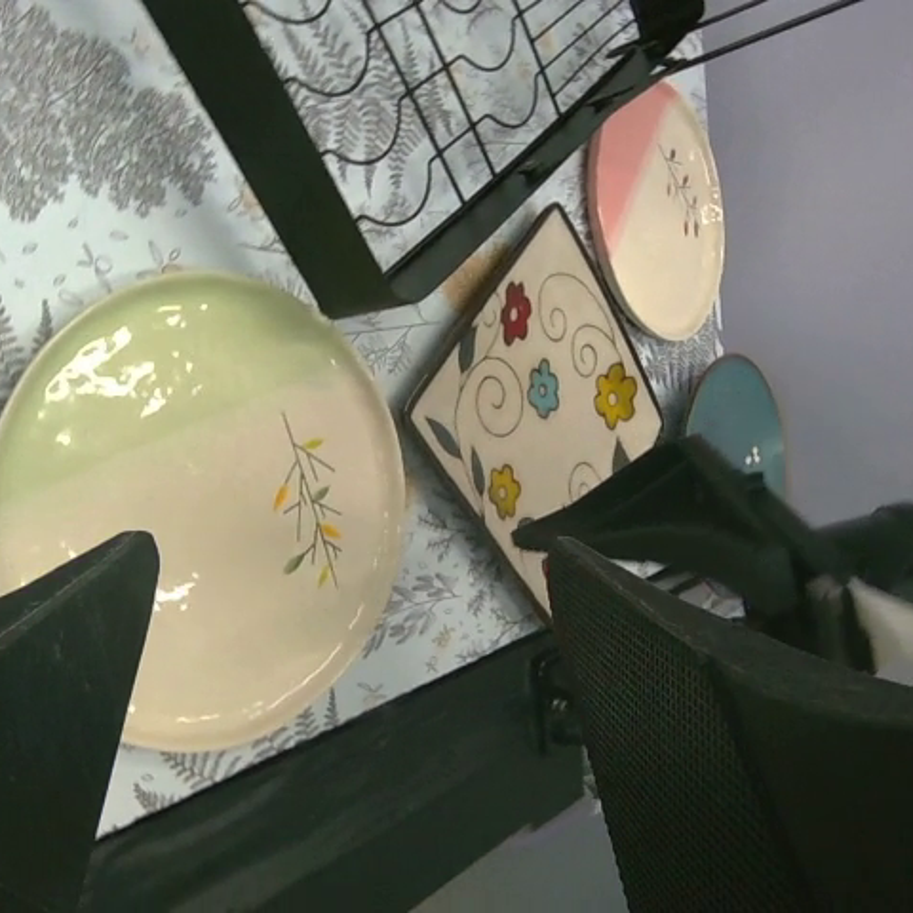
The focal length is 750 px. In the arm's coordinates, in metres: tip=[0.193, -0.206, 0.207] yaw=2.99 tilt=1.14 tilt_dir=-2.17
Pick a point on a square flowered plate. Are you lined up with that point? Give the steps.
Square flowered plate: at (533, 404)
Spot straight below the gripper: (21, 536)
Offset right in the picture ≈ 0.314 m
Offset up in the picture ≈ 0.083 m
Picture right, in the arm's axes = (cos(yaw), sin(yaw)) = (cos(2.99), sin(2.99)) = (-0.989, 0.151)
Picture up, in the arm's axes = (-sin(yaw), cos(yaw)) = (-0.151, -0.989)
Move = offset right × picture right + offset up × picture up = 0.314 × (-0.989, 0.151) + 0.083 × (-0.151, -0.989) = (-0.323, -0.035) m
Goal = tip + move = (0.193, -0.206) + (-0.323, -0.035) = (-0.130, -0.241) m
Length of the move = √((-0.323)² + (-0.035)²) = 0.325 m
Lined up (within 0.02 m)? 0.325 ≥ 0.02, so no
